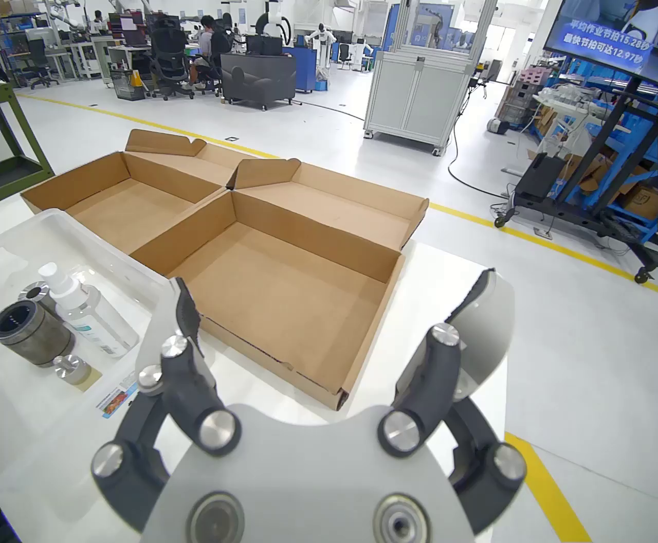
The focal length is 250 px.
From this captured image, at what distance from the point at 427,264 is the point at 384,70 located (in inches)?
95.08

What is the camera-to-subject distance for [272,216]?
43.1cm

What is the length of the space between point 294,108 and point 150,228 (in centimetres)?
349.6

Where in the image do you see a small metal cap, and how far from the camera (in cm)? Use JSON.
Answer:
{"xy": [71, 369], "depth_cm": 23.7}

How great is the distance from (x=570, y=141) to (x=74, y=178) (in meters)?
2.626

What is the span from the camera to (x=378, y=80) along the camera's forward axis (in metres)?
2.186

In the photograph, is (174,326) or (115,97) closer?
(174,326)

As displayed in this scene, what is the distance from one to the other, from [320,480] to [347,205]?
490 millimetres

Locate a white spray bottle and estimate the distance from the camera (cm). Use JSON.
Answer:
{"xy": [88, 313], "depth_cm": 23.4}

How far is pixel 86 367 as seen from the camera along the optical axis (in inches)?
9.78

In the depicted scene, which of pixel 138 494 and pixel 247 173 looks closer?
pixel 138 494

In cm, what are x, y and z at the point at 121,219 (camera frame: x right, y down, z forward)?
(-38.1, -7.8, 46.6)

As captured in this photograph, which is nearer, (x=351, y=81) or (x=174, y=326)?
(x=174, y=326)

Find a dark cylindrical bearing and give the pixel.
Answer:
(30,329)

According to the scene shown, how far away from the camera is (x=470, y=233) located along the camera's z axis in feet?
5.064

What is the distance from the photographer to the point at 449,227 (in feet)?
5.202

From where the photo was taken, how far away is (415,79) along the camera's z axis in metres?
2.068

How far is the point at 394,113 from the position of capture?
2321mm

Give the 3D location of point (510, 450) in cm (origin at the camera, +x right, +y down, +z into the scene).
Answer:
(5.5, 5.4, 6.3)

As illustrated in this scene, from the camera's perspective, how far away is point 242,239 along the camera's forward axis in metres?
0.447
